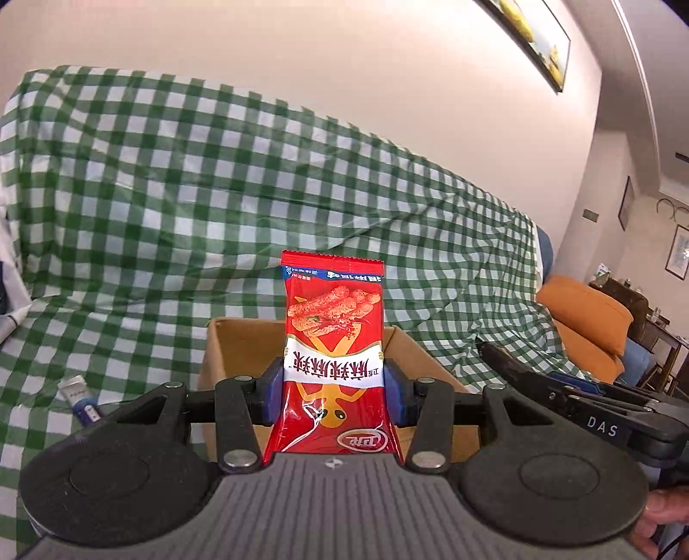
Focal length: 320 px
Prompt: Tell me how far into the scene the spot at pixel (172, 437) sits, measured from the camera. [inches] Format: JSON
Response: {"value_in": 2.5}

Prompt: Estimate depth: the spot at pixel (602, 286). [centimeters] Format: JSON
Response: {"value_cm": 217.8}

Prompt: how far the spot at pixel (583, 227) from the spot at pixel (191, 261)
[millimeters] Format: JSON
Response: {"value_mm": 3190}

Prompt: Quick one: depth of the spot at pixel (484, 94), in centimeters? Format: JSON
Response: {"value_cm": 94.3}

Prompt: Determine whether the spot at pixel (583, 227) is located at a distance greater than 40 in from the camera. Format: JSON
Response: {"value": true}

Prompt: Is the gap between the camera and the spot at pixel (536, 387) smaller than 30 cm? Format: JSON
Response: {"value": true}

